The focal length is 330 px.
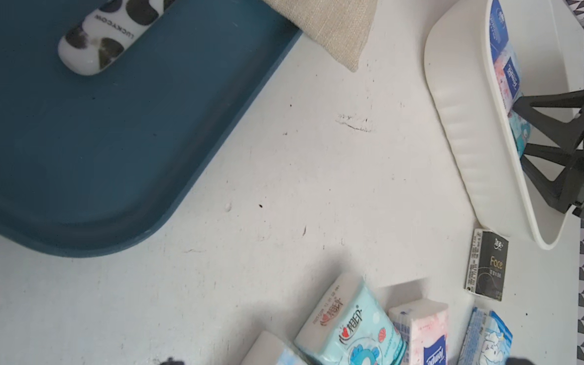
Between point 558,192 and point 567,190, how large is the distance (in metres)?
0.01

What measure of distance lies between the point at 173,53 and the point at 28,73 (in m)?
0.06

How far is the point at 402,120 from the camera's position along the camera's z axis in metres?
0.28

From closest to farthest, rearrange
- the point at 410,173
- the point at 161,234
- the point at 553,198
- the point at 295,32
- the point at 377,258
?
1. the point at 161,234
2. the point at 295,32
3. the point at 377,258
4. the point at 410,173
5. the point at 553,198

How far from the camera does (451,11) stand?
283 millimetres

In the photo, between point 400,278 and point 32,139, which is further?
point 400,278

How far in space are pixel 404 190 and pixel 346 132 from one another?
3.25 inches

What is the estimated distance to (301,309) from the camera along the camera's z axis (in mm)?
220

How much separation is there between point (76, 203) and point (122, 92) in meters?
0.05

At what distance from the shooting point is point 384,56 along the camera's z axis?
267mm

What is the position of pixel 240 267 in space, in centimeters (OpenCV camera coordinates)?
(-2.8, 4.5, 19.5)

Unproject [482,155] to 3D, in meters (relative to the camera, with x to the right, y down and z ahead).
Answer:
(0.180, -0.024, 0.299)

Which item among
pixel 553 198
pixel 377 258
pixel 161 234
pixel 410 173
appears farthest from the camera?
pixel 553 198

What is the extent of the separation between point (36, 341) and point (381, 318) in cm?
18.4

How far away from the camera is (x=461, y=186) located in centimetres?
34.1

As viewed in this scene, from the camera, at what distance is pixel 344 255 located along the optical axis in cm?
24.3

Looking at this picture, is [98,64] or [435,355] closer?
[98,64]

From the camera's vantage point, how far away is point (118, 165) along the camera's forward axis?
0.15m

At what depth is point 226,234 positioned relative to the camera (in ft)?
0.62

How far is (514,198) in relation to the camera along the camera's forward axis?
0.982 feet

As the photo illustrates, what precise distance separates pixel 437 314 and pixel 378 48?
209 millimetres

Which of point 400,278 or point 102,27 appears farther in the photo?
point 400,278

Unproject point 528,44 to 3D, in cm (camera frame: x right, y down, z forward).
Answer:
(28.1, -15.4, 36.8)
